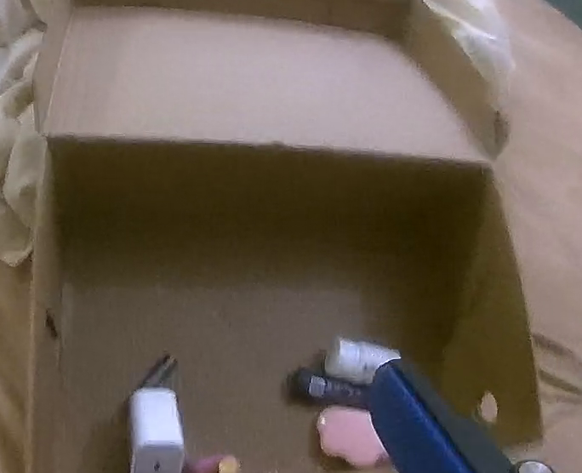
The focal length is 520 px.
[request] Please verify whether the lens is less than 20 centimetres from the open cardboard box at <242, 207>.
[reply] No
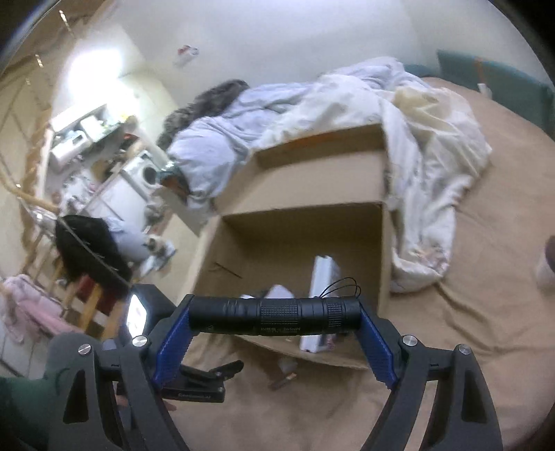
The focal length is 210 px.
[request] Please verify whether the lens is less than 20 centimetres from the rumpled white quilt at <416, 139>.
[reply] No
